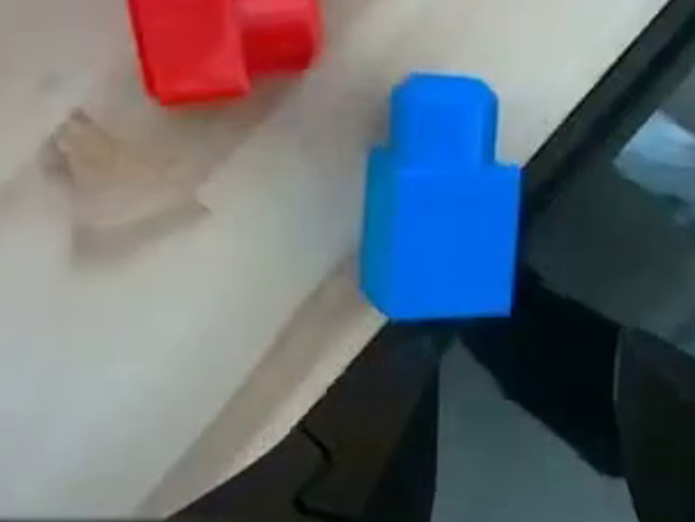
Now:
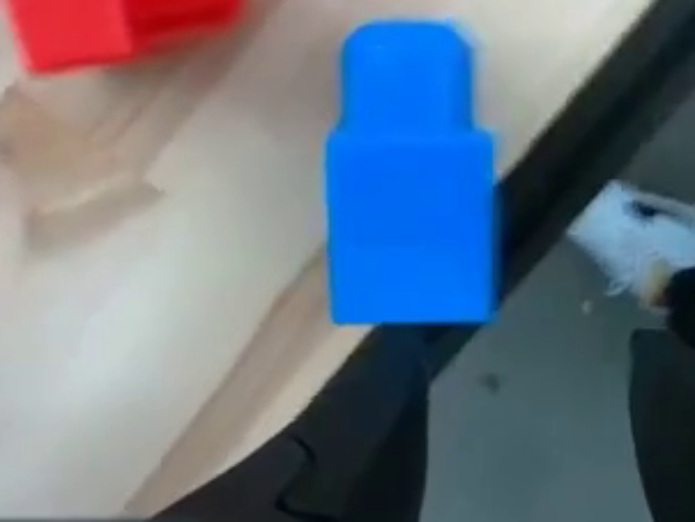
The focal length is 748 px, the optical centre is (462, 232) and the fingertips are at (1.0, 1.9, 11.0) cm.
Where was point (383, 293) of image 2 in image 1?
[420, 292]
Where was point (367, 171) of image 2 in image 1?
[415, 195]
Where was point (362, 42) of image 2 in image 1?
[413, 89]
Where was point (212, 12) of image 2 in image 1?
[300, 59]
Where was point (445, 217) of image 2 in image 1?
[473, 233]
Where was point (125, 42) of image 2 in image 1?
[244, 81]
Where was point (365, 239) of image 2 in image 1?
[409, 251]
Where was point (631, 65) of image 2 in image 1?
[588, 119]
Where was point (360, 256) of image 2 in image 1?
[403, 264]
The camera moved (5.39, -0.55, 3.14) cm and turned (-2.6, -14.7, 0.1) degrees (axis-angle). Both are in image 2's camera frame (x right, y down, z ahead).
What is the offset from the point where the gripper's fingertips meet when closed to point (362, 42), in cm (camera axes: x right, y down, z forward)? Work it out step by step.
In image 1: (413, 89)
Lens distortion: small
Corrected for the turn = (413, 89) rotated by (2.6, 14.7, -0.1) degrees = (607, 51)
Parallax in x = 607 - 362 = 245 px
Pixels from centre = 607 - 462 = 145 px
Depth = (focal length * move right - pixels from centre * move ahead) / parallax = (748 * 5.39 - 145 * 3.14) / 245 = (4031.72 - 455.3) / 245 = 3576.42 / 245 = 14.6 cm
Right of the camera = (x - centre x) * depth / focal length = (362 - 462) * 14.6 / 748 = -2.0 cm
Down from the camera = (y - centre y) * depth / focal length = (42 - 232) * 14.6 / 748 = -3.7 cm
Offset = (right, down, depth) - fingertips = (-2.0, -3.7, 14.6) - (1.0, 1.9, 11.0) = (-3.0, -5.6, 3.6) cm
Between the fingers? no
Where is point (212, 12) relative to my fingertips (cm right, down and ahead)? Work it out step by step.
In image 1: (300, 59)
Lens distortion: small
Corrected for the turn = (300, 59) rotated by (2.6, 14.7, -0.1) degrees = (493, 27)
Parallax in x = 493 - 212 = 281 px
Pixels from centre = 493 - 462 = 31 px
Depth = (focal length * move right - pixels from centre * move ahead) / parallax = (748 * 5.39 - 31 * 3.14) / 281 = (4031.72 - 97.34) / 281 = 3934.38 / 281 = 14.0 cm
Right of the camera = (x - centre x) * depth / focal length = (212 - 462) * 14.0 / 748 = -4.7 cm
Down from the camera = (y - centre y) * depth / focal length = (12 - 232) * 14.0 / 748 = -4.1 cm
Offset = (right, down, depth) - fingertips = (-4.7, -4.1, 14.0) - (1.0, 1.9, 11.0) = (-5.7, -6.0, 3.0) cm
Between the fingers? no
